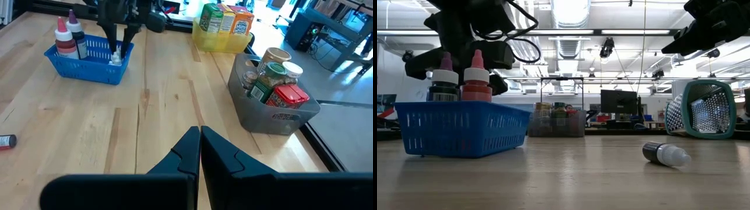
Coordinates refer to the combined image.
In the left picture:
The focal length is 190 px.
Along the camera's viewing axis, the spot at pixel column 365, row 67 is 2969 millimeters out.
Between the spot at pixel column 328, row 80 and the spot at pixel column 23, row 102, the distance is 3232 millimeters.
Depth-wise, of the spot at pixel column 179, row 123 and the spot at pixel column 145, row 150, the nearer is the spot at pixel column 145, row 150.
Of the spot at pixel column 218, row 44 and the spot at pixel column 23, row 102, the camera is closer to the spot at pixel column 23, row 102.
The spot at pixel column 355, row 100 is at a depth of 2340 millimeters.
The distance separating the spot at pixel column 179, row 123 and the spot at pixel column 218, row 44 is roughly 362 millimeters.
